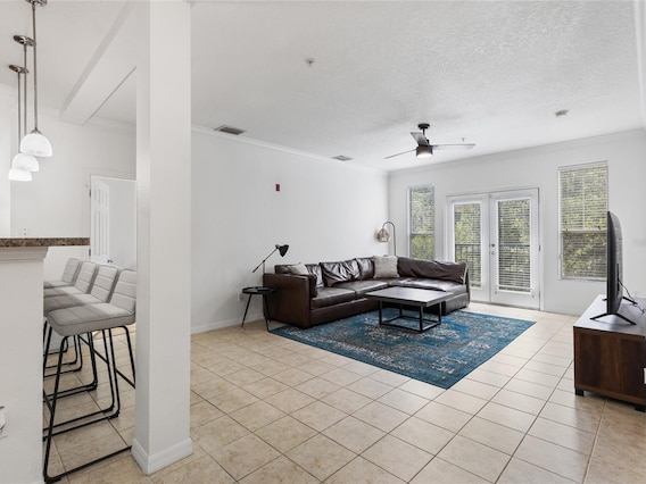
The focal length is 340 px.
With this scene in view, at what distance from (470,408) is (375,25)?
2905 mm

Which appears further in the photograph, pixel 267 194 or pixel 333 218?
pixel 333 218

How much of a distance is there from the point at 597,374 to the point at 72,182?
5.68 m

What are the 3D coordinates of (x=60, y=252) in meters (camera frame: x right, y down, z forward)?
(-3.17, 0.13, 3.97)

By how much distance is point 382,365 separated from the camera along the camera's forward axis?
11.1 feet

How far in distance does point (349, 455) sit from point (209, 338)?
9.19 feet

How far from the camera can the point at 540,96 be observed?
3.79 m

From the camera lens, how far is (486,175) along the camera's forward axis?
647 cm

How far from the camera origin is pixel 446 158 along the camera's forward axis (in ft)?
21.9

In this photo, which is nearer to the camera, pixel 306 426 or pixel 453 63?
pixel 306 426

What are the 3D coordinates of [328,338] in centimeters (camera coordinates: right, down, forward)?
(6, 120, 426)

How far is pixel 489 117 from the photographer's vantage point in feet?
14.5

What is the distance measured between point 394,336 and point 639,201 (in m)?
4.08

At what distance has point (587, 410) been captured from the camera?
2.56m

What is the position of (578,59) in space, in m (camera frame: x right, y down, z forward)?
(2.19, -1.57, 3.02)

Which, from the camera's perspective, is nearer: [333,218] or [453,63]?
[453,63]

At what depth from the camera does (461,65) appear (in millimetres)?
3086

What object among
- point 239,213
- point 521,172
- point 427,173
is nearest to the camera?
point 239,213

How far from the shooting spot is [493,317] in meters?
5.28

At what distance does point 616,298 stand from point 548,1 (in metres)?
2.32

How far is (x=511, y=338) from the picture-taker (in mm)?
4320

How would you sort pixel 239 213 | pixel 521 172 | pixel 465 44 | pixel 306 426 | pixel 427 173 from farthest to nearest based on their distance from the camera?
pixel 427 173 > pixel 521 172 > pixel 239 213 > pixel 465 44 > pixel 306 426

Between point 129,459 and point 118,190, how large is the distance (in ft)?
11.9
